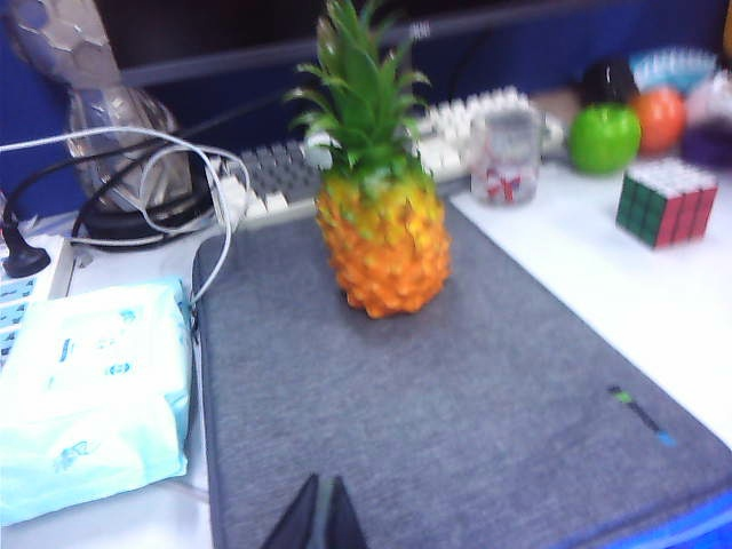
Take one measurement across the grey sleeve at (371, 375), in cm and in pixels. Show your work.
Physical size ≈ 29.5 cm
Edges: (205, 375), (645, 375)
Size in the image = 645 − 205 = 440 px
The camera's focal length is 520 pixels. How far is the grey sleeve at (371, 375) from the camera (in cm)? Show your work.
Distance from the camera = focal length × physical size / size in the image = 520 × 29.5 / 440 = 34.9 cm
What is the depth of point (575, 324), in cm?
38.3
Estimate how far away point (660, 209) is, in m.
0.469
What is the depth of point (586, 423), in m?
0.304
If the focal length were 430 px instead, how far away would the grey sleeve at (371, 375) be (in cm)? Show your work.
Distance from the camera = focal length × physical size / size in the image = 430 × 29.5 / 440 = 28.8 cm
